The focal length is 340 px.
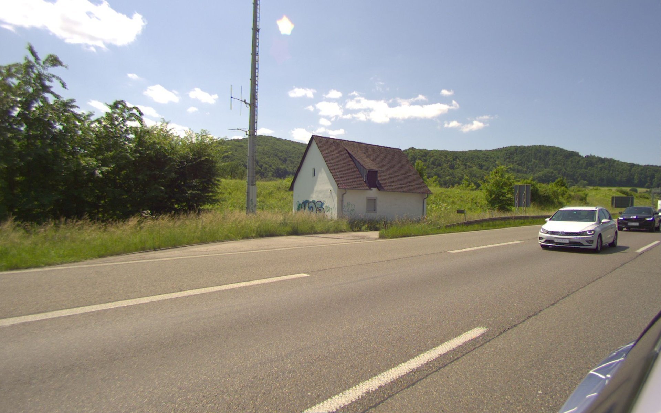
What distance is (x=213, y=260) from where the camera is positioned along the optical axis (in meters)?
9.55

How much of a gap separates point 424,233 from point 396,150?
15.5m

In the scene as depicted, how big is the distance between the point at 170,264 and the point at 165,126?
544 inches

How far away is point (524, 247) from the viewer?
491 inches

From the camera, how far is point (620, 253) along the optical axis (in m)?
10.9

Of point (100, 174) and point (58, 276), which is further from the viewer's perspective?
point (100, 174)

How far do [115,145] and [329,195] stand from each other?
1407cm

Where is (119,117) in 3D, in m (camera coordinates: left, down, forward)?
(10.62, -4.19, 17.55)

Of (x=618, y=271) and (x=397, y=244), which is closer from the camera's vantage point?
(x=618, y=271)

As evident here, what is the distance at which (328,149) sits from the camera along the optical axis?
27.2 meters

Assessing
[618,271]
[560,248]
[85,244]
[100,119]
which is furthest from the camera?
[100,119]

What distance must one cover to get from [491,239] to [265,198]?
22571 millimetres

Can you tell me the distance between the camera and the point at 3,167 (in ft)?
49.1

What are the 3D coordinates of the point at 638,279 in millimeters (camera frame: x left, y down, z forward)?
(-6375, 1518, 6977)

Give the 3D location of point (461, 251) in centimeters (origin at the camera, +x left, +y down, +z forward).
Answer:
(-441, 154, 1115)

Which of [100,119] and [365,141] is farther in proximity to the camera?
[365,141]

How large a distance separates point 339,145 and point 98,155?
17090 millimetres

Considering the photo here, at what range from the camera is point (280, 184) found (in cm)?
3721

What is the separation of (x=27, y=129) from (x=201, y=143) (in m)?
8.58

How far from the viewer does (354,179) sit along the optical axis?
25971mm

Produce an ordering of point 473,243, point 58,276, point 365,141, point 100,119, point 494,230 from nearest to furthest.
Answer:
1. point 58,276
2. point 473,243
3. point 100,119
4. point 494,230
5. point 365,141

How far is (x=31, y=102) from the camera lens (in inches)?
616

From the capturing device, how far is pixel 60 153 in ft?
57.6
